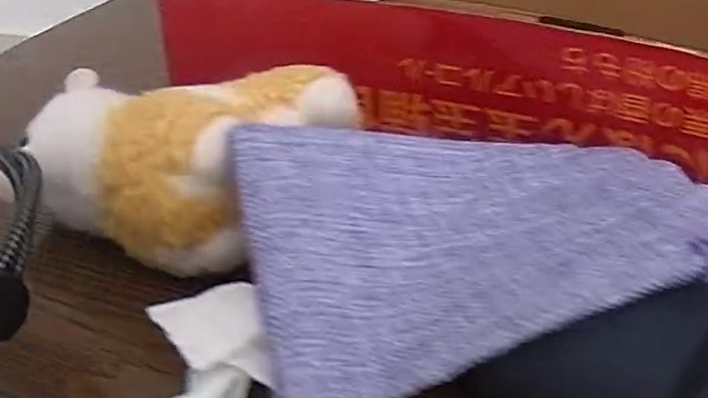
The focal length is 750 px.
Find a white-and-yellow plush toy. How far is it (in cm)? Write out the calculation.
Location: (137, 172)
Edge pixels: (191, 86), (195, 273)
Apparent size = √((195 − 191)² + (273 − 86)²) = 187 px
Real size ≈ 6.0 cm
Distance from the camera = focal length × real size ÷ apparent size = 750 × 6.0 ÷ 187 = 24.1 cm
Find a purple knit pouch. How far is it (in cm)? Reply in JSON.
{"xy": [405, 262], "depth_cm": 18.8}
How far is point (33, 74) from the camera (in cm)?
42.8
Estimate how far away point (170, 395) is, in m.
0.21
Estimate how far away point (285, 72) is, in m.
0.26
